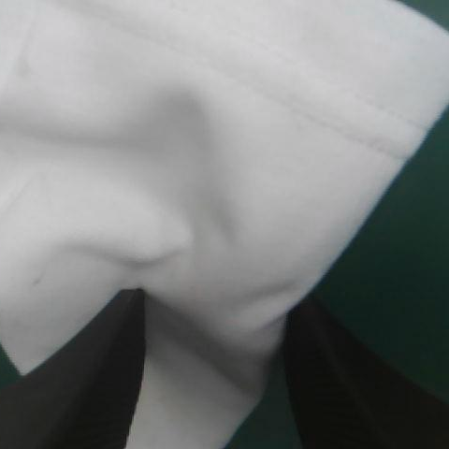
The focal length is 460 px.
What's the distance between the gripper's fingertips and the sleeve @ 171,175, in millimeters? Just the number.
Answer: 41
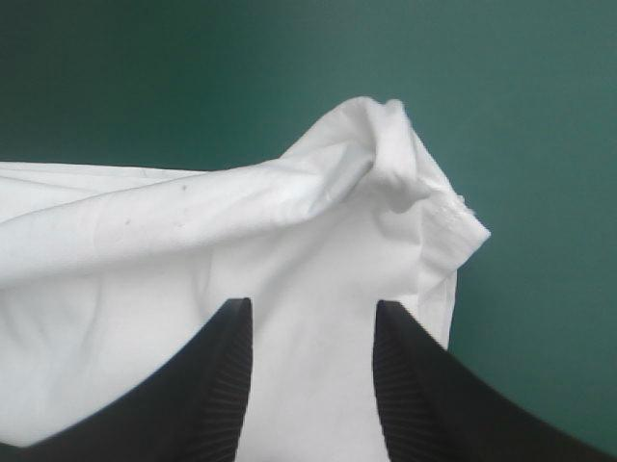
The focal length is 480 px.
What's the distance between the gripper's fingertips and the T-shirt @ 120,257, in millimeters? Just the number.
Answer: 144
